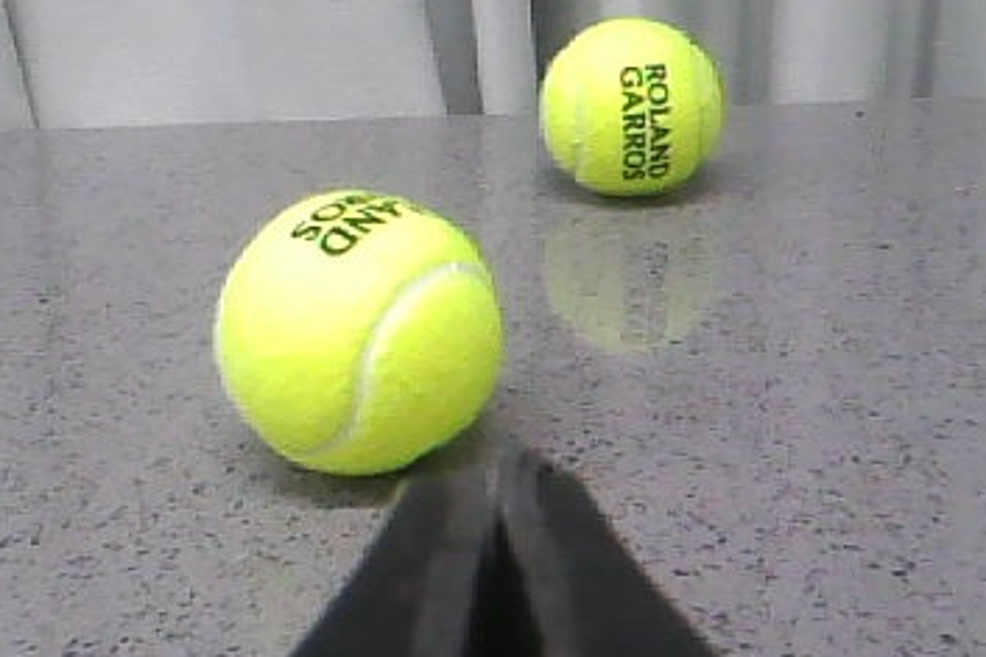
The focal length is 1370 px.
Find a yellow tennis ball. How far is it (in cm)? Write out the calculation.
Location: (358, 331)
Edge pixels: (213, 334), (504, 334)
Apparent size = 504 − 213 = 291 px
Real size ≈ 6.8 cm
Depth = focal length × real size / apparent size = 1370 × 6.8 / 291 = 32.0 cm
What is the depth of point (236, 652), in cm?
27.4
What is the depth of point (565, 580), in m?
0.096
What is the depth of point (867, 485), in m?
0.322
